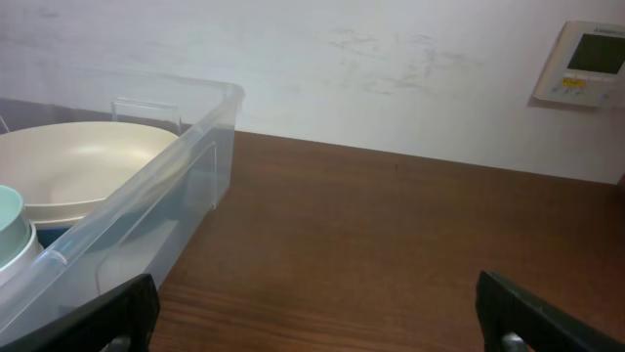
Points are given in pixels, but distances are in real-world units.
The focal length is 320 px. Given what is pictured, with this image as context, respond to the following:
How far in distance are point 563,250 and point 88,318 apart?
51.8 cm

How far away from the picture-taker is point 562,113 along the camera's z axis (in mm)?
563

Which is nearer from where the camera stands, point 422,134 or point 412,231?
point 412,231

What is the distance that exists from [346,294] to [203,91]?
0.998 ft

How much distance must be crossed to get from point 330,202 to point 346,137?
0.698ft

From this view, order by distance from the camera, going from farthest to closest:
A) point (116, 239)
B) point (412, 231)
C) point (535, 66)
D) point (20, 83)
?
point (20, 83), point (535, 66), point (412, 231), point (116, 239)

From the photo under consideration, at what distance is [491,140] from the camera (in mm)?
599

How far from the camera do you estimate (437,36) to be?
52.8cm

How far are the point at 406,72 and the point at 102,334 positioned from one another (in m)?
0.576

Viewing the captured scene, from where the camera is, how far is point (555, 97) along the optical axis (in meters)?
0.546

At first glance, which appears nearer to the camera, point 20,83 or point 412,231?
point 412,231

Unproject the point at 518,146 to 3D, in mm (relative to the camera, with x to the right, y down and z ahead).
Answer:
(397, -54, 599)

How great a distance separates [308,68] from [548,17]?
39.4cm

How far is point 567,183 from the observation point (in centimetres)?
60.0

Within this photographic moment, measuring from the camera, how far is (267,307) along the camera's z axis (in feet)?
0.942

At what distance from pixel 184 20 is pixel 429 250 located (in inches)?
21.45

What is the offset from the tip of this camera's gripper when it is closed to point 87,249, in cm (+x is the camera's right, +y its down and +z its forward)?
(-11.7, 0.5, 7.0)

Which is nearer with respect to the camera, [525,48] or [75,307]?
[75,307]

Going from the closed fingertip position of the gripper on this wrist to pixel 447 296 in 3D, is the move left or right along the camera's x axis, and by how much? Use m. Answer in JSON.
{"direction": "right", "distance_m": 0.141}

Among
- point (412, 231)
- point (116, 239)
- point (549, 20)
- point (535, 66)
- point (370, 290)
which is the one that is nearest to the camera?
point (116, 239)

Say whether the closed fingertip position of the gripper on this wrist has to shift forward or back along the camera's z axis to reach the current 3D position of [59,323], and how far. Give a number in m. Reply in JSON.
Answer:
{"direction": "back", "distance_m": 0.027}

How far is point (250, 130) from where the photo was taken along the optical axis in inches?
25.04

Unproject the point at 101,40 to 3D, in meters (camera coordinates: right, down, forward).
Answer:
(-0.387, -0.249, 0.582)

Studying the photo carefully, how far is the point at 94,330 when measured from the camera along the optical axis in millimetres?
72

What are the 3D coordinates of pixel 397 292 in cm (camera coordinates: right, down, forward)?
(8.9, 11.9, 31.9)

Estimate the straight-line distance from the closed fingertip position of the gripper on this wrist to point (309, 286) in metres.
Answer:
0.232

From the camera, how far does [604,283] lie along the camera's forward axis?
36.6 centimetres
